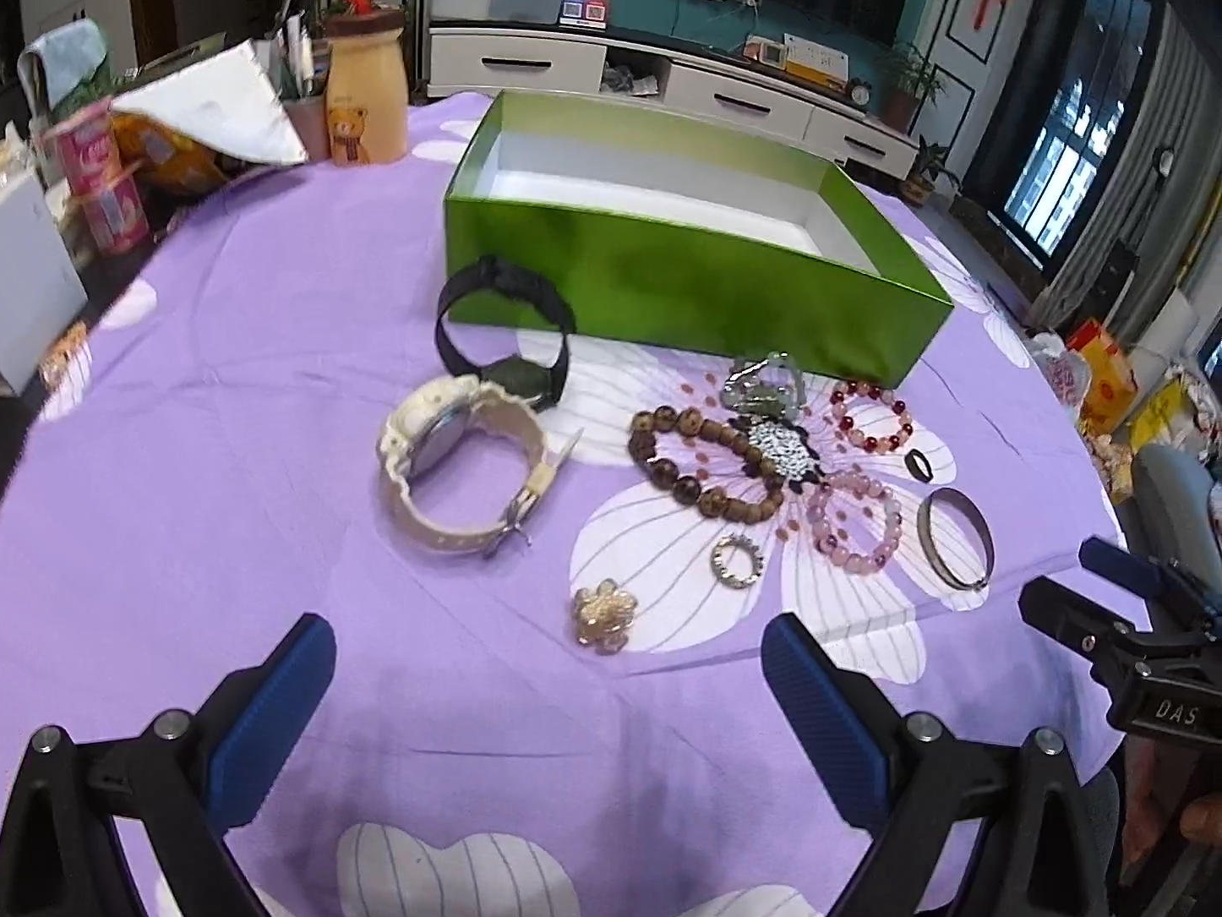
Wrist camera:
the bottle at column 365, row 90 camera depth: 12 inches.
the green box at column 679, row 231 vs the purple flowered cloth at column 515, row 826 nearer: The purple flowered cloth.
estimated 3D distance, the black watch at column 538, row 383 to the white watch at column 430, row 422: 3 inches.
